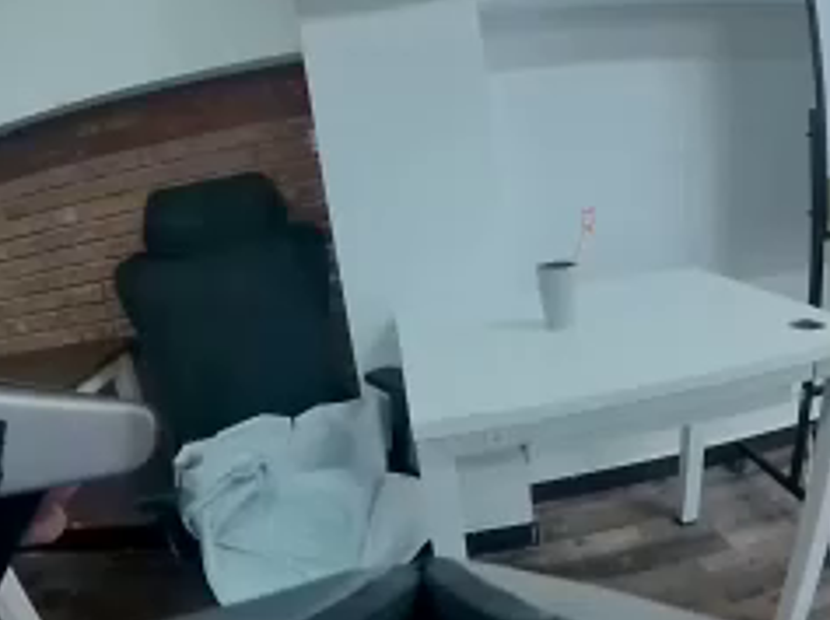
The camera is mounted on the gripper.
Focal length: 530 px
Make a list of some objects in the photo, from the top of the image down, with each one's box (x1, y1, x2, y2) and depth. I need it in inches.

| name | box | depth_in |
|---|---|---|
| black office chair | [116, 172, 410, 466] | 47.1 |
| white cup | [536, 259, 578, 329] | 37.1 |
| light blue cloth | [175, 389, 427, 602] | 38.6 |

